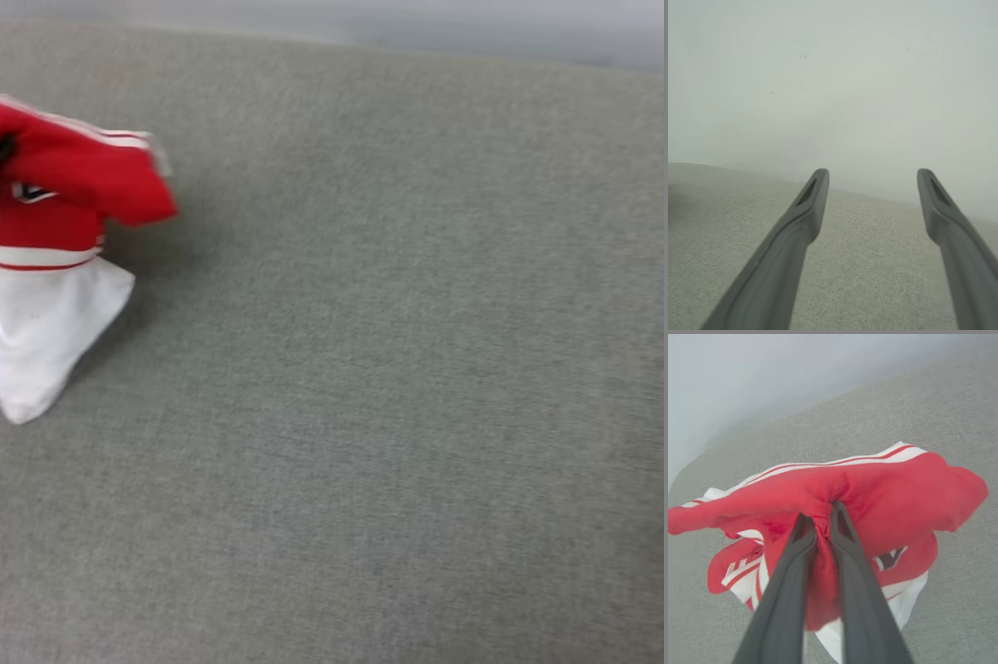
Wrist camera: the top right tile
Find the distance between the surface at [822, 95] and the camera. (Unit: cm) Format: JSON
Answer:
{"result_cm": 57.9}
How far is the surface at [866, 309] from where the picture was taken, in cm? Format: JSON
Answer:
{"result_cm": 20.9}
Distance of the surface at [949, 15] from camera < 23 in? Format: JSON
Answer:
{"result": true}
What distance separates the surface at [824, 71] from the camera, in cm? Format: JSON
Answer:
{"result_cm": 55.6}
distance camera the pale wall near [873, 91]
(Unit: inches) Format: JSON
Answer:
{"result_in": 20.3}
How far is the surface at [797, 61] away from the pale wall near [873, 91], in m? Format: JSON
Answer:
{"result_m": 0.212}
